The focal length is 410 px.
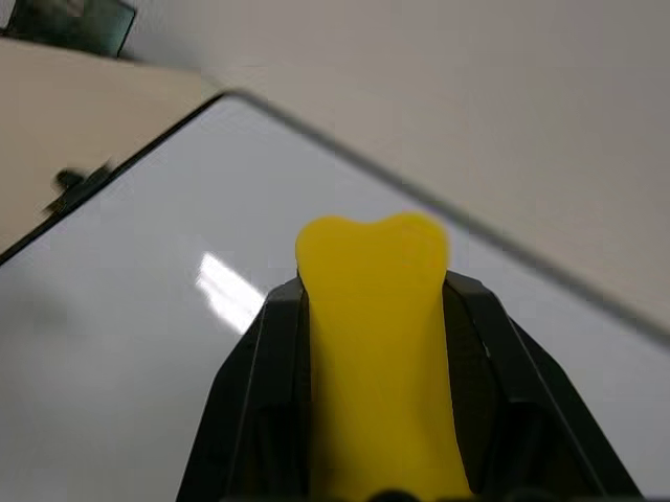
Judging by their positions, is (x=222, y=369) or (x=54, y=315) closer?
(x=222, y=369)

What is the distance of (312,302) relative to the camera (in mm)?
88

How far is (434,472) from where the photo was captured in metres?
0.075

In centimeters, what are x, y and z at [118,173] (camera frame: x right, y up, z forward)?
(-9.9, 3.6, 19.2)

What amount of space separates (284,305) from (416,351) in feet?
0.093

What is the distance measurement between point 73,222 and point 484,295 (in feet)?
0.567

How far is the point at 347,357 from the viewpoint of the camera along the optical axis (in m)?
0.084

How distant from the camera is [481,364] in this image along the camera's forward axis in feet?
0.222

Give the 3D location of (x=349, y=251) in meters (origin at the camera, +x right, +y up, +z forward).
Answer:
(0.004, 0.000, 0.092)

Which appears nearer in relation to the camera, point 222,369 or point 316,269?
point 222,369

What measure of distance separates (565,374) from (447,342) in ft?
0.078

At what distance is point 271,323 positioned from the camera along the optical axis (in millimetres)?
76

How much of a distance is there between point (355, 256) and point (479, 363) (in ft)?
0.115

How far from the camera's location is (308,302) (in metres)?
0.089

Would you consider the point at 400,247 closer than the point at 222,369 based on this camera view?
No

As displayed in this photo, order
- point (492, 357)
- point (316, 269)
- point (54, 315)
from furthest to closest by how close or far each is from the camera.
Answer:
1. point (54, 315)
2. point (316, 269)
3. point (492, 357)

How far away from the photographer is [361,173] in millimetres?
178

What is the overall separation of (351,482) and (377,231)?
0.051m

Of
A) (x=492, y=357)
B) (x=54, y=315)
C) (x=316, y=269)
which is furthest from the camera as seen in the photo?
(x=54, y=315)

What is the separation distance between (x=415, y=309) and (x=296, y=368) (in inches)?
1.26

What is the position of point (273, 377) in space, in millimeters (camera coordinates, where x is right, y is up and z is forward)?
(-9, -19, 63)

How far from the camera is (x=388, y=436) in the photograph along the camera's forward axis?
0.078 m

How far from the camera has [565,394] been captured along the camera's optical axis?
62 mm
